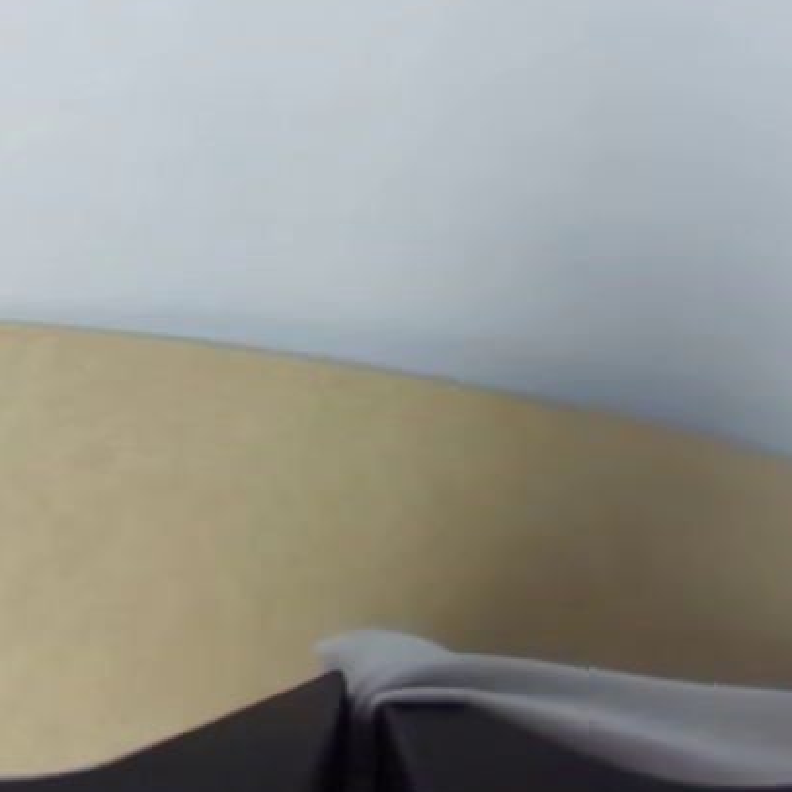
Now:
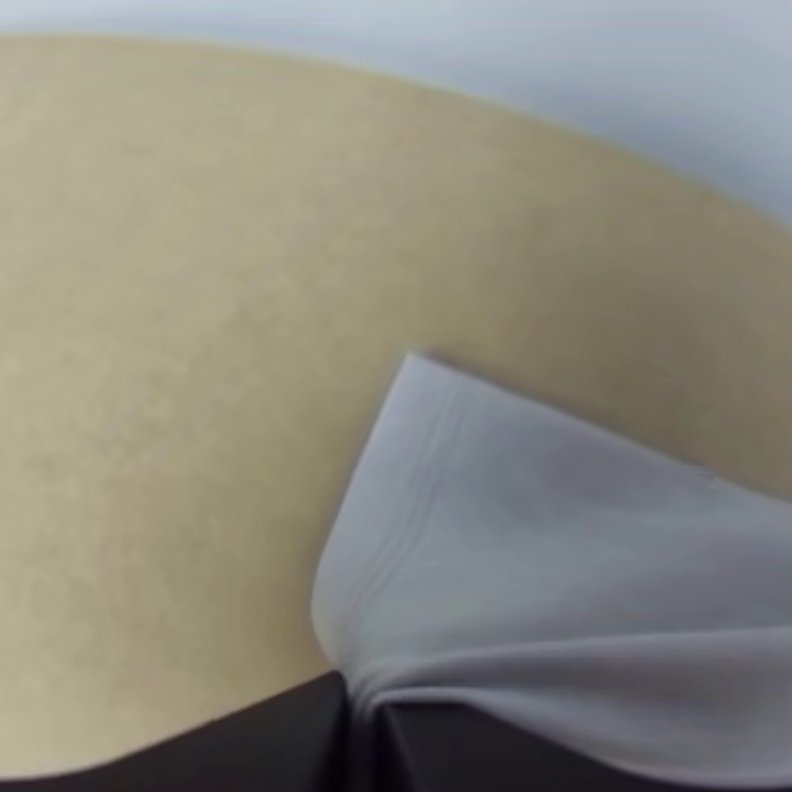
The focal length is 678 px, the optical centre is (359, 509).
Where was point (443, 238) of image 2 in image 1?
[362, 527]
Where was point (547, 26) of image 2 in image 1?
[452, 290]
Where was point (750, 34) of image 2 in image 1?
[638, 261]
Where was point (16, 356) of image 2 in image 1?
[19, 653]
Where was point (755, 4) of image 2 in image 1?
[641, 233]
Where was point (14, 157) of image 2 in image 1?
[0, 460]
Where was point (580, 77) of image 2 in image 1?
[487, 330]
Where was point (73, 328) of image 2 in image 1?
[62, 631]
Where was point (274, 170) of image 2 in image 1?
[217, 474]
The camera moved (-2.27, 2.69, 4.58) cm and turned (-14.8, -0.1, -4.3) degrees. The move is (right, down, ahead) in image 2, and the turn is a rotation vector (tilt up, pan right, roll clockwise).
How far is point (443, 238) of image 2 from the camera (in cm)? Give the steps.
In image 1: (362, 527)
Lens distortion: too large to triangulate
Depth: about 19.6 cm
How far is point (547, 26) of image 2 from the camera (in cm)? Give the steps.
In image 1: (452, 290)
Lens distortion: too large to triangulate
Depth: about 21.0 cm
